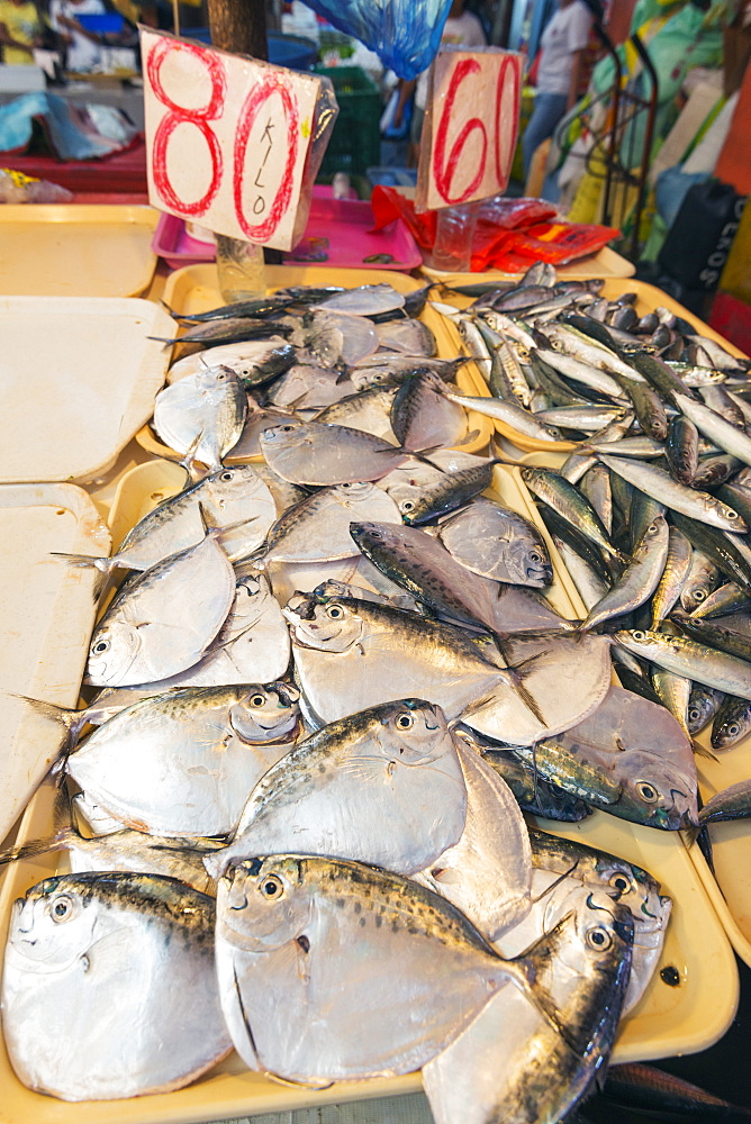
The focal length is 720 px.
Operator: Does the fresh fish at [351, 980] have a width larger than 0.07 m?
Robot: yes
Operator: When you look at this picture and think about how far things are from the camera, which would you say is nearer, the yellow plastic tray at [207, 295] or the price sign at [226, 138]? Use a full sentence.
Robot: Of the yellow plastic tray at [207, 295] and the price sign at [226, 138], the lower depth value goes to the price sign.
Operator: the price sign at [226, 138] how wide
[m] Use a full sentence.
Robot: The true width of the price sign at [226, 138] is 0.170 m.
